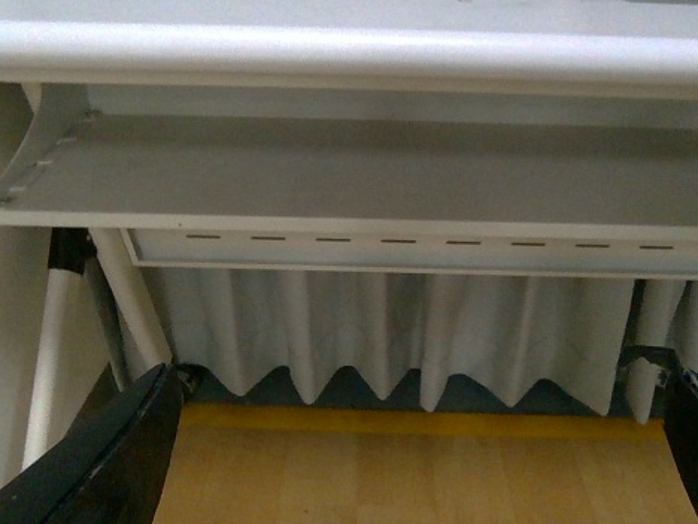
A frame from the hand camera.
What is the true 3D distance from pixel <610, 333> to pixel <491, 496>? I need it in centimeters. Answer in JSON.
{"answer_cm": 29.5}
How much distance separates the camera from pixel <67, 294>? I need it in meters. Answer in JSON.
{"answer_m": 0.733}
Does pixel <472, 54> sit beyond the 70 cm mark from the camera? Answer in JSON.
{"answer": false}
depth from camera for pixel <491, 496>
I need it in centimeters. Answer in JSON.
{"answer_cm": 86.3}
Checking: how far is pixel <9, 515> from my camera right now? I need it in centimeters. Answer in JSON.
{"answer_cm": 6.7}
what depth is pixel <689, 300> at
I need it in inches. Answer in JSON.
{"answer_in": 33.7}
